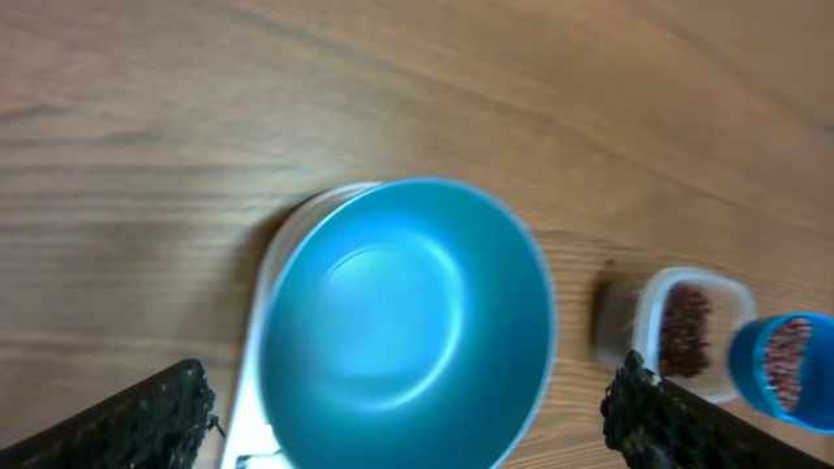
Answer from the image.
I need the approach-axis distance from the fingertips to the round blue bowl at 812,416. Answer in inches. Round it. about 6in
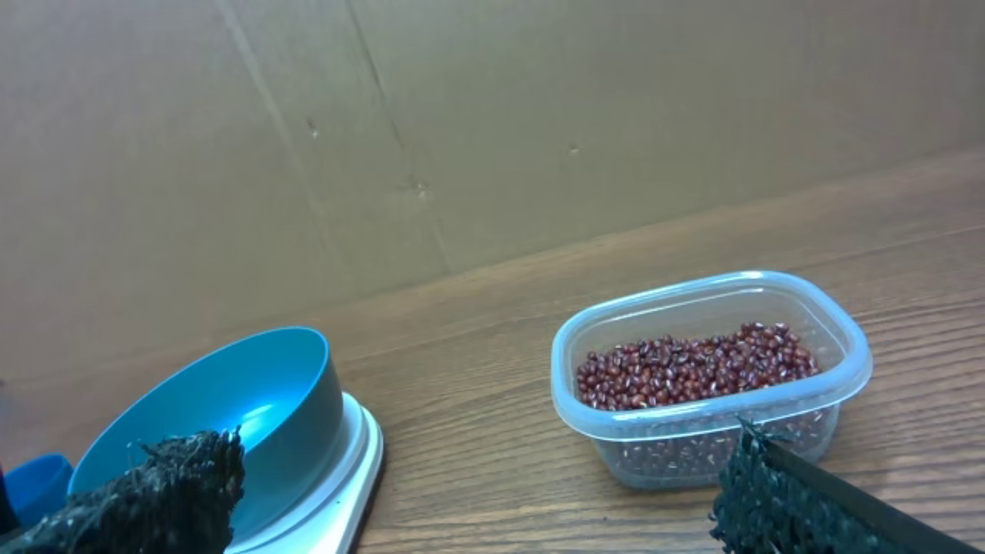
I need the approach-axis distance from the fingertips to the white scale at 316,528. Answer in inches. Round it. about 6in
